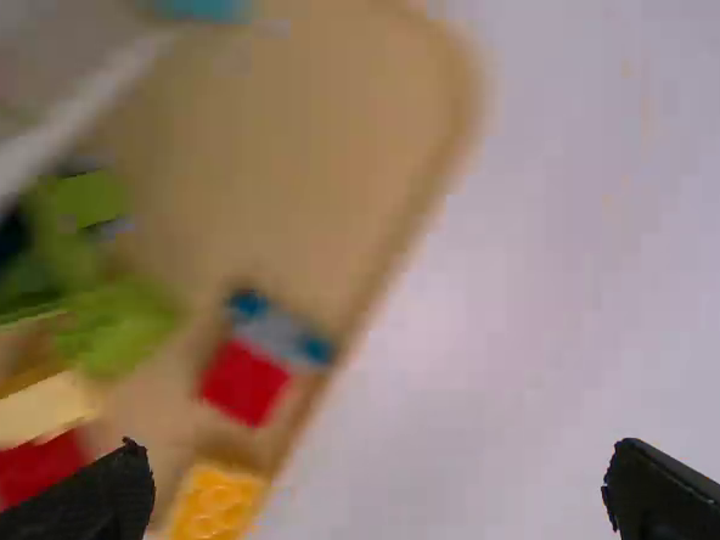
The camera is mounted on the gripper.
[request] Would the NumPy slice img[:, :img.shape[1] // 2] include the red block at (243, 381)?
[reply] Yes.
[request] If this image were rotated 180 degrees, which side of the gripper would the red block at (243, 381) be on, right or left?
[reply] Right.
